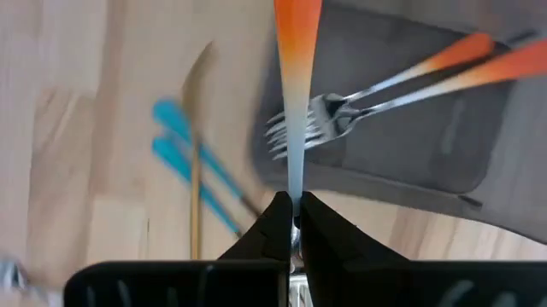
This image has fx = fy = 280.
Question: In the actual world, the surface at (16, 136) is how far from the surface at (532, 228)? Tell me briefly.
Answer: Straight line: 42.5 cm.

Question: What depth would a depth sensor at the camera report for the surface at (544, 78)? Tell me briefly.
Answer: The depth is 21.2 cm.

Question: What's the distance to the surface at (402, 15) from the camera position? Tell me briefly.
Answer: The depth is 20.7 cm.

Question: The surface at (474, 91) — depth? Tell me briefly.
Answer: 21.3 cm or so.

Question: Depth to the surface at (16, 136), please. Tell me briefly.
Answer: Around 21.8 cm.

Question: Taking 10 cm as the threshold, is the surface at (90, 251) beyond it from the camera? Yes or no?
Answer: yes

